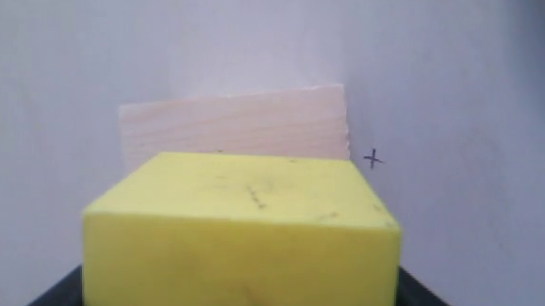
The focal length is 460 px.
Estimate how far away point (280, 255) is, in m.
0.09
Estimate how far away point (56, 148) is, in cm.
25.7
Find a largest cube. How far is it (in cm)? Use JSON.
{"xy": [239, 272], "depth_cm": 8.7}
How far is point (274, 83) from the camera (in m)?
0.23
